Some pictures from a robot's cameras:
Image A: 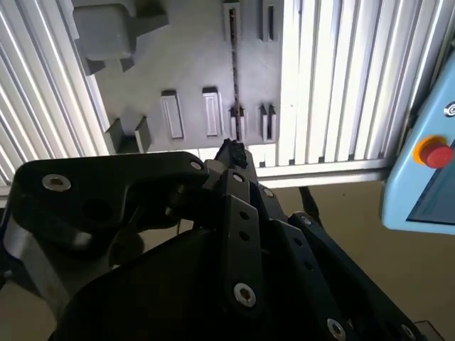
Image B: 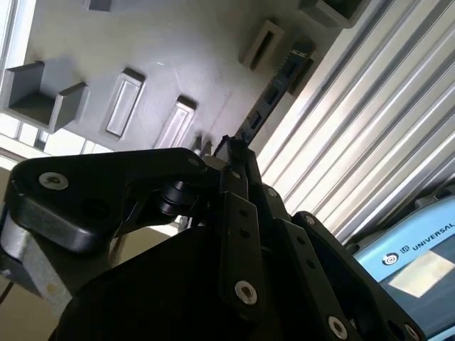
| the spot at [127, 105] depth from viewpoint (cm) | 23.3 |
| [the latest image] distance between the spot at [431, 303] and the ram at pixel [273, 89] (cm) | 36.5 |
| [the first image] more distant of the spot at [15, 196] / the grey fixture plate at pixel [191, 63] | grey fixture plate at pixel [191, 63] |
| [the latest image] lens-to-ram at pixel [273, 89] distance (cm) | 15.6 |
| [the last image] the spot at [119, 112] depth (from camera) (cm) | 23.5 |
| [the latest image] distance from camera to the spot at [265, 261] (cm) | 8.7 |
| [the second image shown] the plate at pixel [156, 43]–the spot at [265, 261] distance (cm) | 19.2 |
